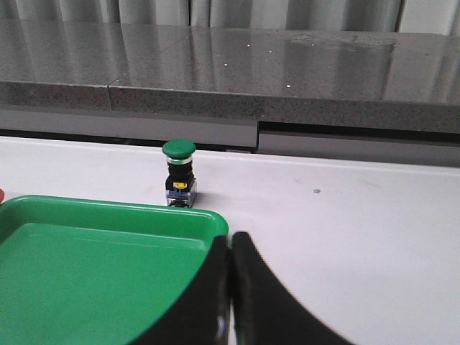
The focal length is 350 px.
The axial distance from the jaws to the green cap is 282 mm.
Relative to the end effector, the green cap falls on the left.
